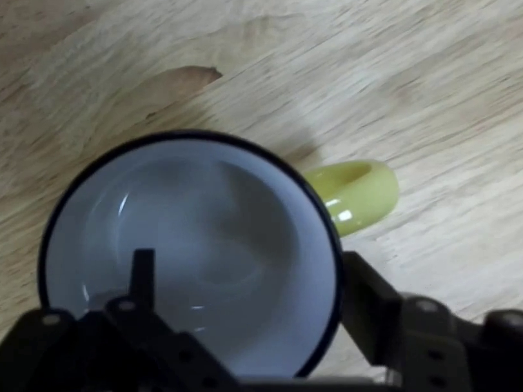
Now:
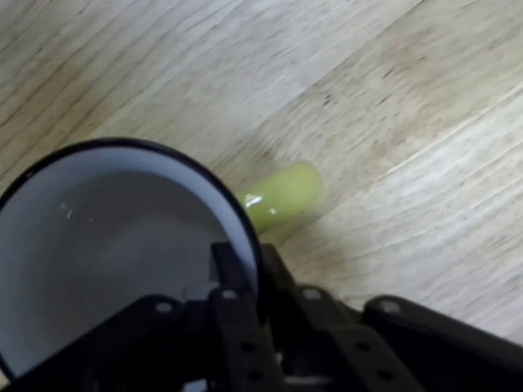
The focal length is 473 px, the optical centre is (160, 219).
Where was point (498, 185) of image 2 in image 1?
out of view
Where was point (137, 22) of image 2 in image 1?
out of view
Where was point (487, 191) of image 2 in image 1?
out of view
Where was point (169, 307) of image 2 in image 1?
on the gripper
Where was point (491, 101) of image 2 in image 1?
out of view
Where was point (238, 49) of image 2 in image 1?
out of view
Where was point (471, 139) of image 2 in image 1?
out of view
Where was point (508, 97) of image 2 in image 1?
out of view
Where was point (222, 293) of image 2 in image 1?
on the gripper
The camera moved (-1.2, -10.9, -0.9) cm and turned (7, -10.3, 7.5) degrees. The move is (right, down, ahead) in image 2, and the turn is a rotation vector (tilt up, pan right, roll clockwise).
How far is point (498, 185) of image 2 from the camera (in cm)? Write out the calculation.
Match in image 1: out of view, so can't triangulate
Estimated depth: about 20.2 cm
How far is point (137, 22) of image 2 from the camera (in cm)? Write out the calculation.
Match in image 1: out of view, so can't triangulate
Estimated depth: about 23.3 cm
